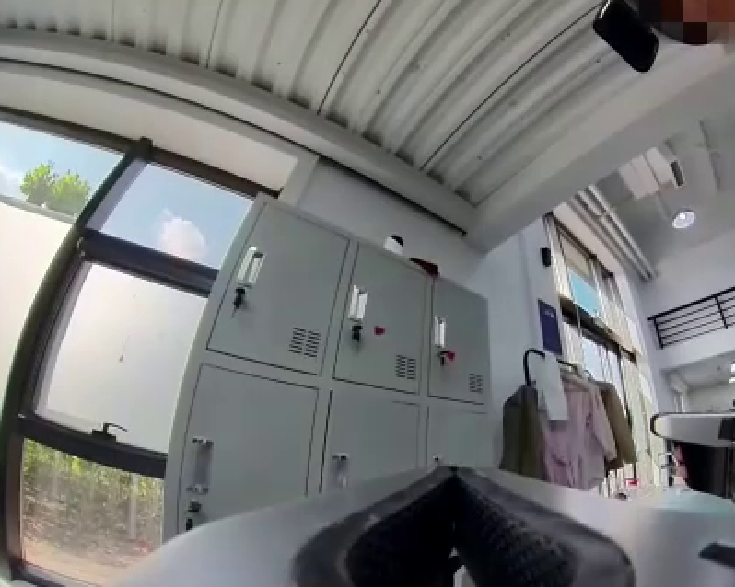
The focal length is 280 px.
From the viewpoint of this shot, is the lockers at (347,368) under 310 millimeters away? no
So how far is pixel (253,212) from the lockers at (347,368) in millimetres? 484 millimeters
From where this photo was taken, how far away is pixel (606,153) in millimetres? 1115 millimeters
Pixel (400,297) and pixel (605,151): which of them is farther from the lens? pixel (605,151)
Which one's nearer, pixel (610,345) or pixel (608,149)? pixel (608,149)
